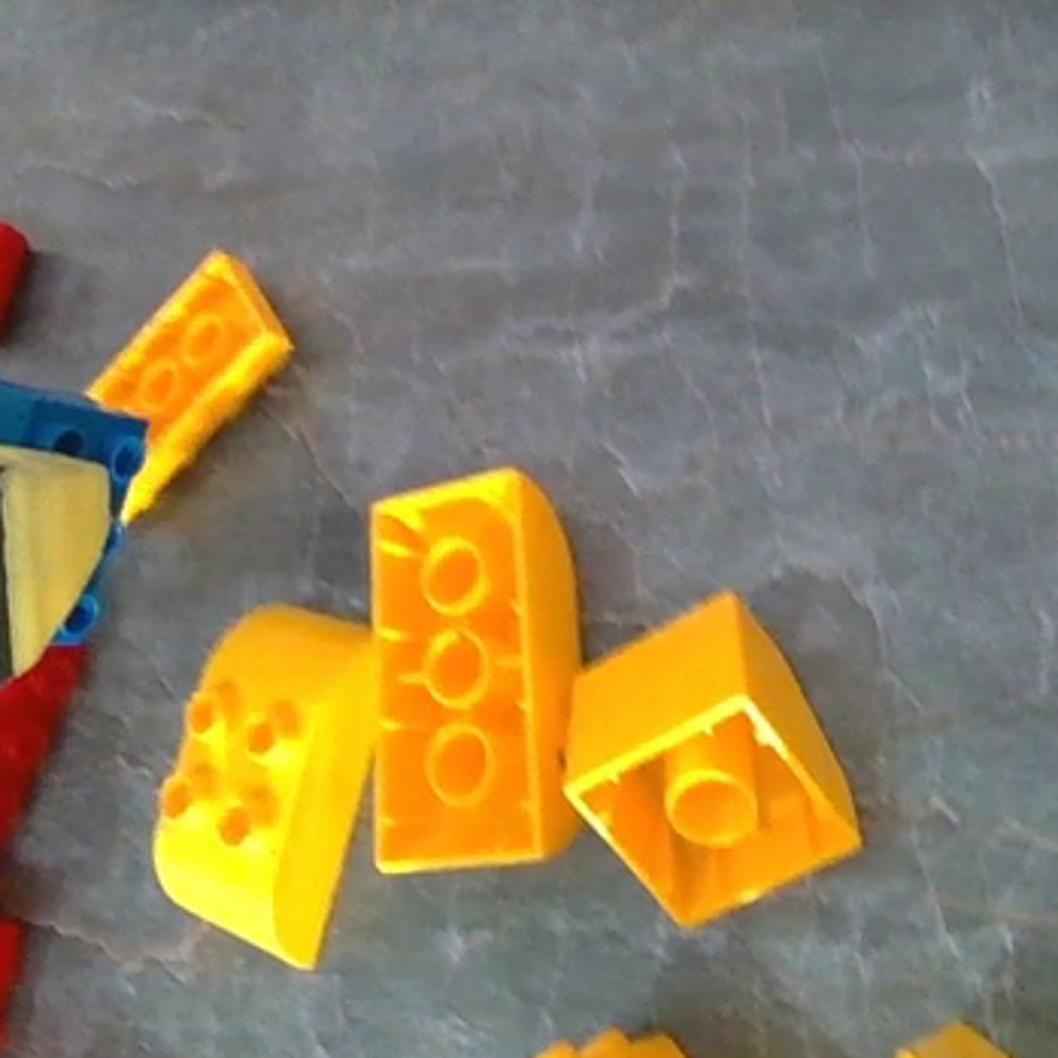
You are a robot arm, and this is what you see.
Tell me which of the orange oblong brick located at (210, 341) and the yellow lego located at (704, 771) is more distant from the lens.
orange oblong brick

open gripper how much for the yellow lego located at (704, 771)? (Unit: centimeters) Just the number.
3.7

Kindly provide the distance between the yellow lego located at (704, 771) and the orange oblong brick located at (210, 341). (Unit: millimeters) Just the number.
160

